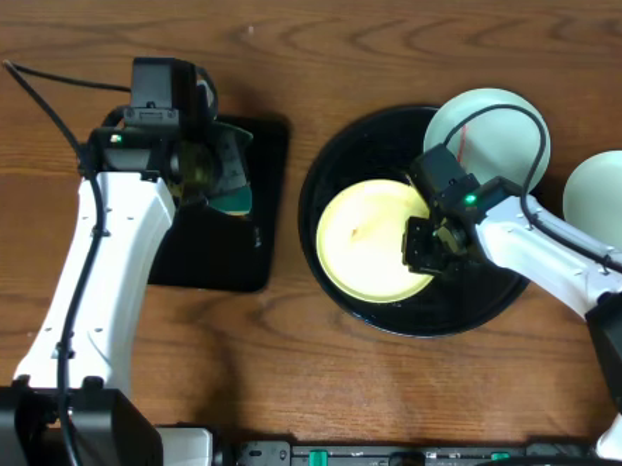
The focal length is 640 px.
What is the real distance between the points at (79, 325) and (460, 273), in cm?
49.4
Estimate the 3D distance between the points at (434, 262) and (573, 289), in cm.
29.7
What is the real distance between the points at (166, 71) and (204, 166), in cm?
11.0
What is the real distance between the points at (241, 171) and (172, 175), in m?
0.164
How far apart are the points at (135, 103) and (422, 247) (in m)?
0.389
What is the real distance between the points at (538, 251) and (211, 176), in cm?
34.6
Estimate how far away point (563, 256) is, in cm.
53.5
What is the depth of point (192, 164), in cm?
58.4
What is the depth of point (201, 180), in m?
0.661
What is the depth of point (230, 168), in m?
0.708
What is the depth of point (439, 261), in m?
0.791
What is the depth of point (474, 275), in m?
0.820
